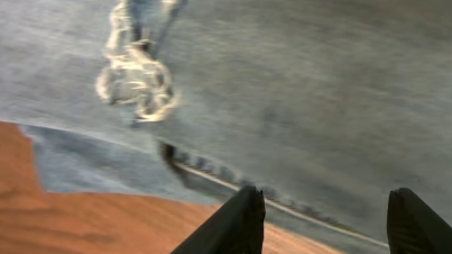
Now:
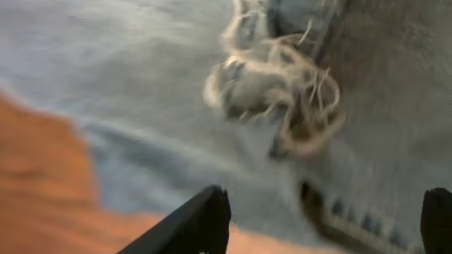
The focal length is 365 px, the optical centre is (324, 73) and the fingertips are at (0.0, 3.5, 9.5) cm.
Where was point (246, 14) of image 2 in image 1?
[122, 28]
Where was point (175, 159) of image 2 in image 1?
[97, 146]
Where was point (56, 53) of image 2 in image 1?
out of view
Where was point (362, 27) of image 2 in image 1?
[187, 28]
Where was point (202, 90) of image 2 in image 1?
[95, 88]
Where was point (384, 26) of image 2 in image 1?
[201, 25]
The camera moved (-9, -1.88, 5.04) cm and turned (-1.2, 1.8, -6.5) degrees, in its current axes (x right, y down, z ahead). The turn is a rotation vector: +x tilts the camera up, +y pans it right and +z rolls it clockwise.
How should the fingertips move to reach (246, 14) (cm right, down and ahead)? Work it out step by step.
Match in image 1: (122, 28)
Lens distortion: small
Corrected for the turn = (122, 28) rotated by (1.2, -1.8, 6.5) degrees = (113, -4)
Parallax in x = 113 − 246 = -133 px
Pixels from centre = 113 − 324 = -211 px
Depth = (focal length × move right − pixels from centre × move ahead) / parallax = (365 × (-9) − (-211) × 5.04) / (-133) = (-3285 − (-1063.44)) / (-133) = -2221.56 / (-133) = 16.7 cm
Right of the camera = (x − centre x) × depth / focal length = (246 − 324) × 16.7 / 365 = -3.6 cm
Down from the camera = (y − centre y) × depth / focal length = (14 − 73) × 16.7 / 365 = -2.7 cm
Offset = (right, down, depth) − fingertips = (-3.6, -2.7, 16.7) − (0.0, 3.5, 9.5) = (-3.6, -6.2, 7.2) cm
Between the fingers? no
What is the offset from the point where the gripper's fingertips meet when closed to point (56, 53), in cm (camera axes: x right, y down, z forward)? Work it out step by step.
Match in image 1: out of view, so can't triangulate
Estimated depth ≈ 19.5 cm
Right of the camera ≈ -14.5 cm
Down from the camera ≈ -1.1 cm
Offset = (right, down, depth) − fingertips = (-14.5, -1.1, 19.5) − (0.0, 3.5, 9.5) = (-14.5, -4.6, 10.0) cm
Between the fingers? no
